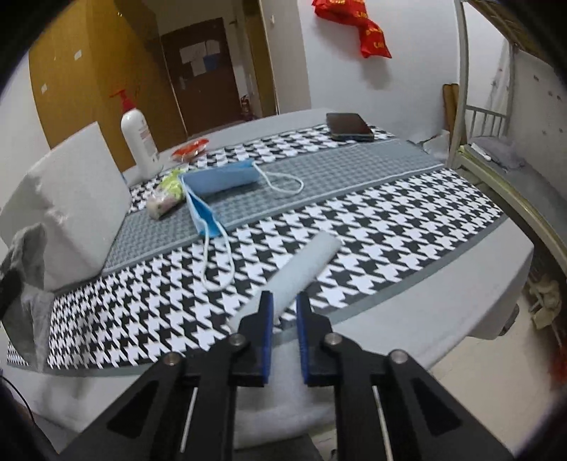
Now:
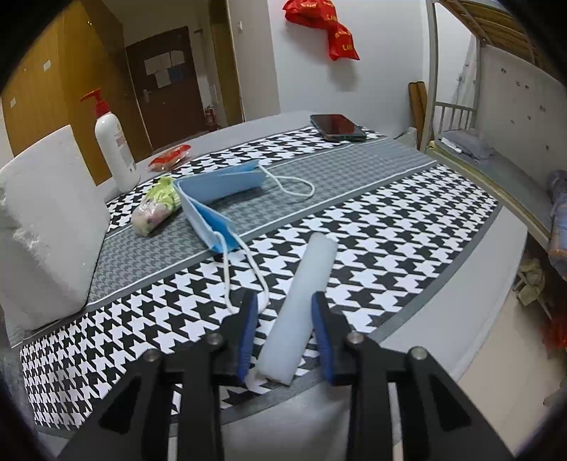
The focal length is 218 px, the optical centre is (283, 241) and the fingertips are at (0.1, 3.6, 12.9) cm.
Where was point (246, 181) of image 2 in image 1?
[242, 177]
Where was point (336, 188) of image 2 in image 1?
[324, 187]
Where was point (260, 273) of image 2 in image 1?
[232, 257]
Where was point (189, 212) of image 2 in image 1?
[188, 202]
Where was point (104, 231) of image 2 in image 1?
[125, 212]
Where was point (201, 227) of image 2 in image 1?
[193, 215]
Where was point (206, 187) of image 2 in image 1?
[208, 181]
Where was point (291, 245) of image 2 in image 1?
[266, 236]
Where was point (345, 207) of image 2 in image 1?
[326, 205]
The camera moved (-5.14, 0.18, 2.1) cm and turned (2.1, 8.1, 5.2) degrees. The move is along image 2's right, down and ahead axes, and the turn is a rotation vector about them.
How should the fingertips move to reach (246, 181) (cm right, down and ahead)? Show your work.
Same point in image 1: (242, 177)
Lens distortion: small
Without the rotation = (242, 177) rotated by (-2.1, -8.1, -5.2) degrees = (204, 189)
Parallax in x = 204 - 246 = -42 px
Pixels from centre = 204 - 283 = -79 px
Depth = (focal length × move right - pixels from centre × move ahead) / parallax = (218 × (-5.14) - (-79) × 2.1) / (-42) = (-1120.52 - (-165.9)) / (-42) = -954.62 / (-42) = 22.7 cm
Right of the camera ≈ -4.1 cm
Down from the camera ≈ -6.6 cm
Offset = (right, down, depth) - fingertips = (-4.1, -6.6, 22.7) - (0.1, 3.6, 12.9) = (-4.2, -10.2, 9.8) cm
Between the fingers? no
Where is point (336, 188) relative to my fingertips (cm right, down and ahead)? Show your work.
Same point in image 1: (324, 187)
Lens distortion: small
Without the rotation = (324, 187) rotated by (-2.1, -8.1, -5.2) degrees = (288, 194)
Parallax in x = 288 - 336 = -48 px
Pixels from centre = 288 - 283 = 5 px
Depth = (focal length × move right - pixels from centre × move ahead) / parallax = (218 × (-5.14) - 5 × 2.1) / (-48) = (-1120.52 - 10.5) / (-48) = -1131.02 / (-48) = 23.6 cm
Right of the camera ≈ 5.9 cm
Down from the camera ≈ -5.9 cm
Offset = (right, down, depth) - fingertips = (5.9, -5.9, 23.6) - (0.1, 3.6, 12.9) = (5.8, -9.5, 10.7) cm
Between the fingers? no
